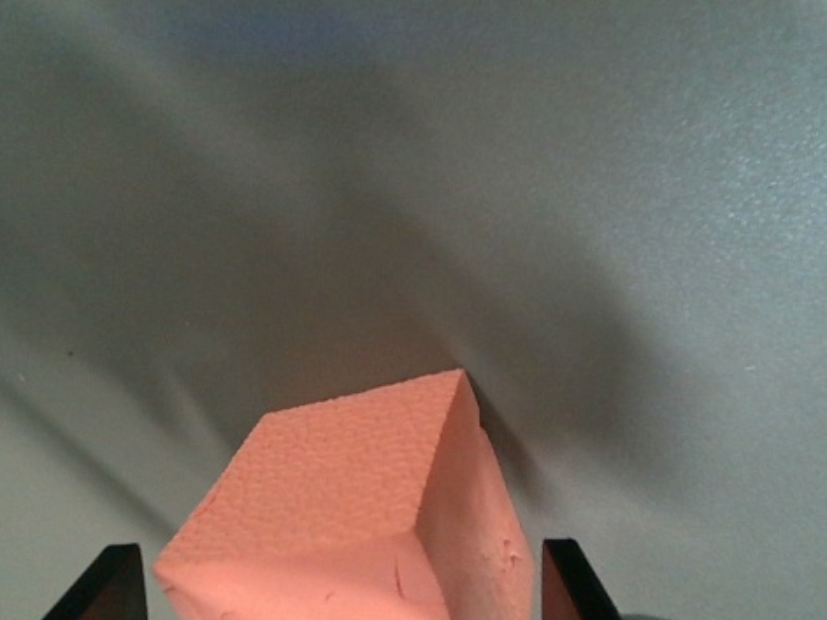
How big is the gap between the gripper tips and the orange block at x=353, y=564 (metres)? The fingertips are 0.045 m from the orange block at x=353, y=564.
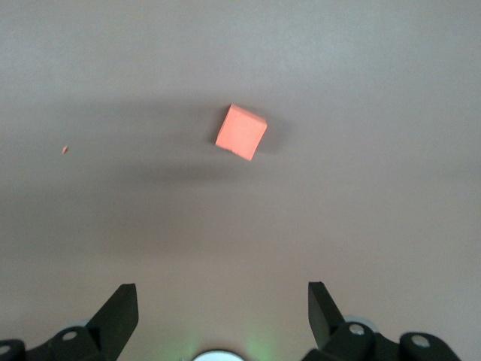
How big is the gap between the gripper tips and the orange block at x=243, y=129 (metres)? The fingertips are 0.324 m from the orange block at x=243, y=129.
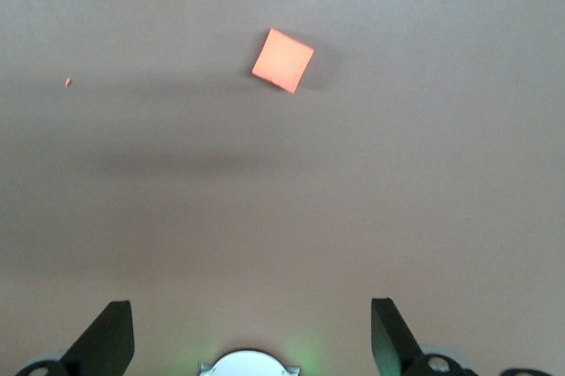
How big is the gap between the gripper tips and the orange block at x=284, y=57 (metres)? The fingertips are 0.419 m from the orange block at x=284, y=57.
